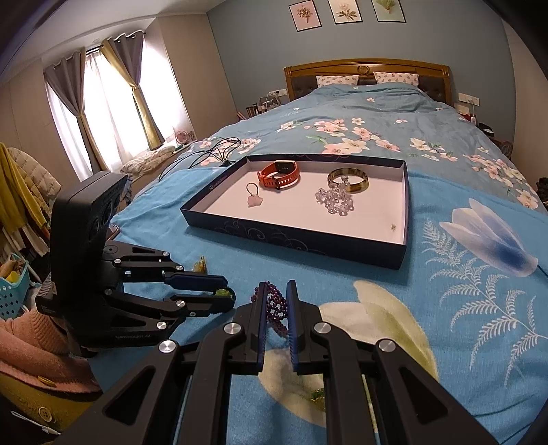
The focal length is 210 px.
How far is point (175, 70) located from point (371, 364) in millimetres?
2834

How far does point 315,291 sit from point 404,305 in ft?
0.262

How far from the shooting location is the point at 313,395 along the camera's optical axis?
11.1cm

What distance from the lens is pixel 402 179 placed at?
0.866 feet

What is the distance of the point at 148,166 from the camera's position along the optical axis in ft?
6.029

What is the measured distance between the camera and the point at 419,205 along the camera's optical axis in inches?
8.73

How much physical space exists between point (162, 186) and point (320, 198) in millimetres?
431

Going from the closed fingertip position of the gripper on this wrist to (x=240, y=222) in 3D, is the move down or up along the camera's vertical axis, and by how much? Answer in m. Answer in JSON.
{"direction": "up", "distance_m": 0.053}

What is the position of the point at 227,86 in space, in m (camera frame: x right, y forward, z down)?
(-0.666, 2.356, -2.126)

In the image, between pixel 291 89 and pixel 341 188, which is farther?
pixel 291 89

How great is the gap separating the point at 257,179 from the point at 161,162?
213.5 cm

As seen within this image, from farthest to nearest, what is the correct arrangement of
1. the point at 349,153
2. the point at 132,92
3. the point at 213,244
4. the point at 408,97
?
the point at 132,92 → the point at 408,97 → the point at 349,153 → the point at 213,244

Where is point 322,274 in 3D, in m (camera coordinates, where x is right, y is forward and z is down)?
(0.044, 0.190, 0.035)

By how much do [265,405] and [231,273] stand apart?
137mm

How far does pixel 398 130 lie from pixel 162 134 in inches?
102.02

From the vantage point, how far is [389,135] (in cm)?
66.7

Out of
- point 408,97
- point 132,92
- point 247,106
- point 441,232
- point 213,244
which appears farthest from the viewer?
point 247,106

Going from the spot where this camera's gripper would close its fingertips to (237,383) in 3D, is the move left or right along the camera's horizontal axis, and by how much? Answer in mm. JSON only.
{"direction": "left", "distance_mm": 30}

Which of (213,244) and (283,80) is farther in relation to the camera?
(283,80)

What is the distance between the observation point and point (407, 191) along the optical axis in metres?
0.208

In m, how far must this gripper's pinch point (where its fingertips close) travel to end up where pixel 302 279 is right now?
0.066

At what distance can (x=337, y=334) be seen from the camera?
0.228 feet

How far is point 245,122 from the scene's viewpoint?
126.2 cm

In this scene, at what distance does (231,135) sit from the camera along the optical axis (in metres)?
1.137

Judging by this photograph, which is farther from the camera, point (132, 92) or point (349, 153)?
point (132, 92)

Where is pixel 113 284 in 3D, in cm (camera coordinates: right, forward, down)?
(-13.1, 13.1, 3.8)

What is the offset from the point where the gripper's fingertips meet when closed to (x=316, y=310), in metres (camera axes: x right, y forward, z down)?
(0.017, -0.039, -0.003)
